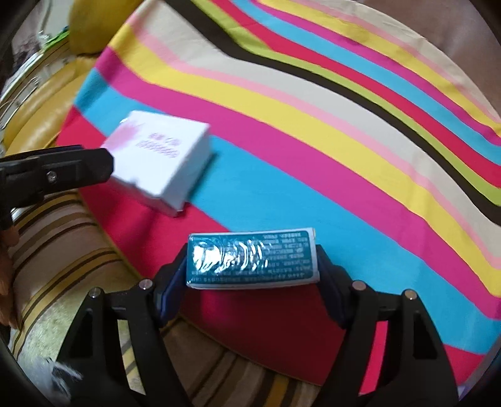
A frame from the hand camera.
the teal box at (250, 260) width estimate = 3.0 centimeters
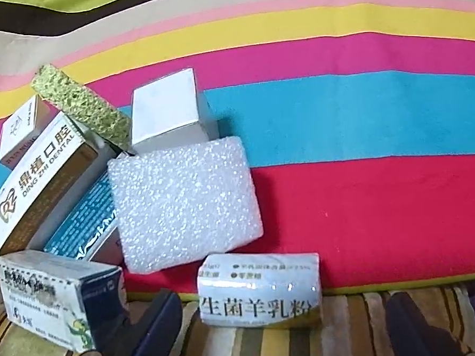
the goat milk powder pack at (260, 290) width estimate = 3.0 centimeters
